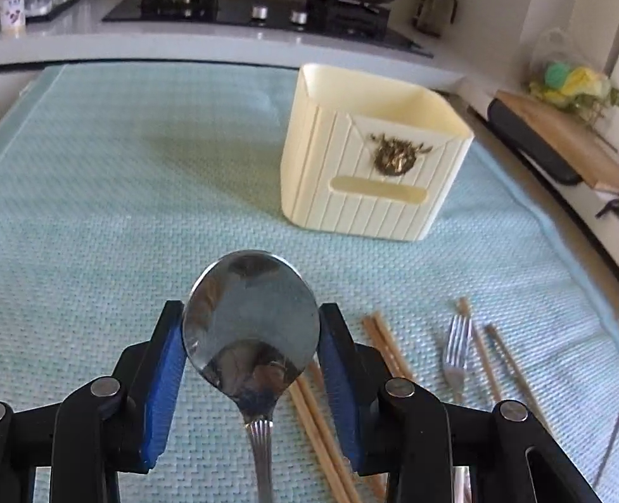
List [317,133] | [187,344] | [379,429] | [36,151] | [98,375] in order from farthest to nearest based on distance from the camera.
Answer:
[36,151] > [317,133] > [98,375] > [187,344] > [379,429]

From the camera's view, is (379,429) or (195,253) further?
(195,253)

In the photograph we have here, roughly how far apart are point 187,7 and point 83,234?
68.8 centimetres

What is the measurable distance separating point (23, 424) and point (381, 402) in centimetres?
7.7

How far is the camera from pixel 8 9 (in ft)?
1.519

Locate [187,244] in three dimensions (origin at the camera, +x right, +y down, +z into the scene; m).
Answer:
(-0.104, -0.006, 0.326)

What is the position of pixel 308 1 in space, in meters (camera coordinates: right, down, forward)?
(0.018, -0.672, 0.909)

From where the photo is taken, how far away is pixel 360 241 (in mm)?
384

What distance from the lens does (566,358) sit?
1.066 feet

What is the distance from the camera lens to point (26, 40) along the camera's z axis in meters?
0.487

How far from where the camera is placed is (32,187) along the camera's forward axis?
12.65 inches

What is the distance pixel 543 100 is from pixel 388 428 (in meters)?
1.039

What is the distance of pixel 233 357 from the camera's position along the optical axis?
105mm

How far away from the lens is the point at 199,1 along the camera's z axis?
28.94 inches

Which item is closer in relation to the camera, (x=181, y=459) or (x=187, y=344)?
(x=187, y=344)

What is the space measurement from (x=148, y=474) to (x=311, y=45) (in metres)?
0.705

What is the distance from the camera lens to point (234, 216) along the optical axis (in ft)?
1.187

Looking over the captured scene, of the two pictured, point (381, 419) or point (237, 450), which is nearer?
point (381, 419)

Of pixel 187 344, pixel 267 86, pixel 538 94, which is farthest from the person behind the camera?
pixel 538 94

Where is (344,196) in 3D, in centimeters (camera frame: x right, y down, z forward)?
(3.2, -4.8, 34.7)

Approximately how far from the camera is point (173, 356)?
0.099 m

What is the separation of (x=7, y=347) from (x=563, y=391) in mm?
464

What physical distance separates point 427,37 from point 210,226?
1079mm
